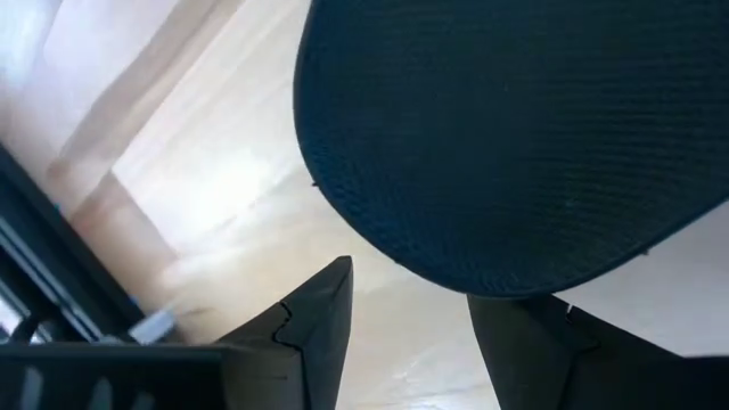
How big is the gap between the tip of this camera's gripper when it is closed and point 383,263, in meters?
0.01

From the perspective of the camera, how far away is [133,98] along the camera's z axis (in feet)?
0.43

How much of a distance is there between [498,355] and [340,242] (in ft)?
0.21

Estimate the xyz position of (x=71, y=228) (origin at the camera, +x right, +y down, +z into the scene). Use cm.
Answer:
(-14.8, 1.0, 18.2)

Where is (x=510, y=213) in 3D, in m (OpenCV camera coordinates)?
(0.030, 0.001, 0.076)

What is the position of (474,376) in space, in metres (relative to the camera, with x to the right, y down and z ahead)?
(0.036, 0.057, 0.124)

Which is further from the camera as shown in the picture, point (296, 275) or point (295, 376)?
point (296, 275)

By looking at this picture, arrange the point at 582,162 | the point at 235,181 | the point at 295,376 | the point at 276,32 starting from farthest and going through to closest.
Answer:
the point at 235,181
the point at 276,32
the point at 582,162
the point at 295,376

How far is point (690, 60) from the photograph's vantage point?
6.5 centimetres

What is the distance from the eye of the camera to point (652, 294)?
9.2 cm

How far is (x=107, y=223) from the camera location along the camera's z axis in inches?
6.67

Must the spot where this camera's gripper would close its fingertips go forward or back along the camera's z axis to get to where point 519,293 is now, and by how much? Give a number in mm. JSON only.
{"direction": "back", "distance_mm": 36}

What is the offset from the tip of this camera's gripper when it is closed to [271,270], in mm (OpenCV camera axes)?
(-47, 4, 31)

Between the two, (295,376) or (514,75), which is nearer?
(295,376)

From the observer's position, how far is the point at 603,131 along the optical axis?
70 mm

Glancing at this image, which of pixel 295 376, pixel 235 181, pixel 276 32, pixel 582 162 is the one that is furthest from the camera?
pixel 235 181

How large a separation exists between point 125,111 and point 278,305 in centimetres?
11.2

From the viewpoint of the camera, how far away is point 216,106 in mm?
119

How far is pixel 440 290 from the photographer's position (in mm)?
115

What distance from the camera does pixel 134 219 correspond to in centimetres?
16.0

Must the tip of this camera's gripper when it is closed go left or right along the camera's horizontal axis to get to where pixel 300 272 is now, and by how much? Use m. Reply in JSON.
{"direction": "left", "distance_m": 0.035}

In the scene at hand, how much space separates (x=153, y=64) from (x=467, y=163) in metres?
0.11

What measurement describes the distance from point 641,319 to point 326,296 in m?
0.08

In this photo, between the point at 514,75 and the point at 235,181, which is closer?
the point at 514,75

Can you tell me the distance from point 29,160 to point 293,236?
0.475ft

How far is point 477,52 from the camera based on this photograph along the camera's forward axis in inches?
3.13

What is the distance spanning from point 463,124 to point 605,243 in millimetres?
37
